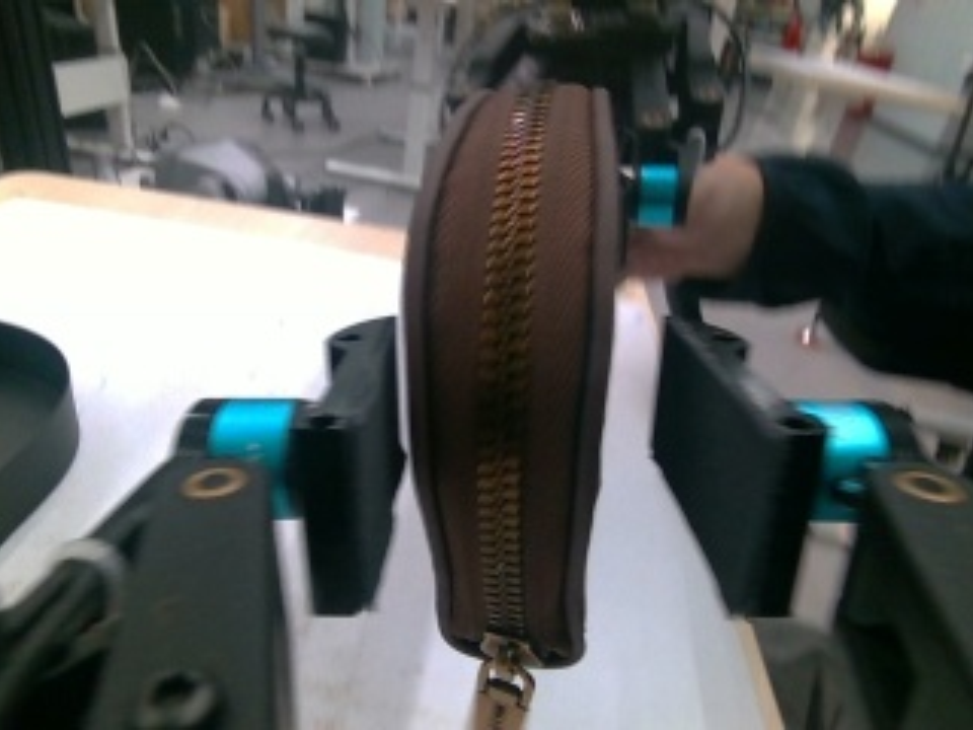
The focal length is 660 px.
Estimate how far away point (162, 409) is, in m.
0.322
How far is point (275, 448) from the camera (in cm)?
8.4
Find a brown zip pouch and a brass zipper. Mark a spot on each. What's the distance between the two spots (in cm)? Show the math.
Brown zip pouch: pixel (518, 217), depth ≈ 8.4 cm
Brass zipper: pixel (506, 351), depth ≈ 8.4 cm
Gap across the image ≈ 1.7 cm
Depth gap = 8.4 − 8.4 = 0.0 cm
Total distance = √(gap across the image² + depth gap²) = √(1.7² + 0.0²) = 1.7 cm
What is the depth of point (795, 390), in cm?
181.2
